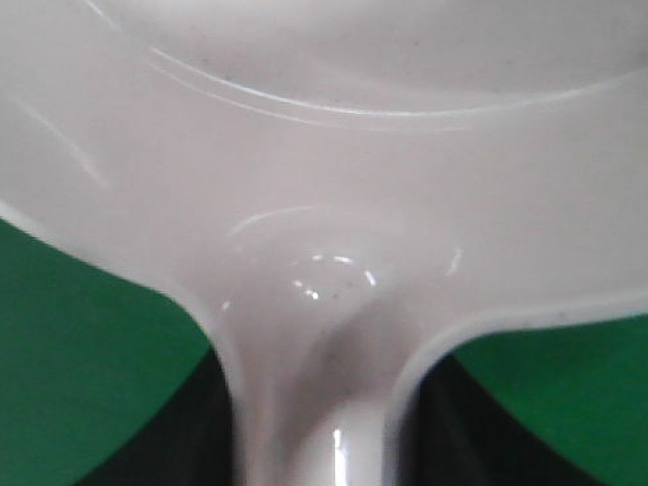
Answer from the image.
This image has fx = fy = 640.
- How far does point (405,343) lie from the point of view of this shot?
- 10.3 cm
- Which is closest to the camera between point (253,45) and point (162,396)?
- point (253,45)
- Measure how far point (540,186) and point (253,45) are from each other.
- 6.1 cm
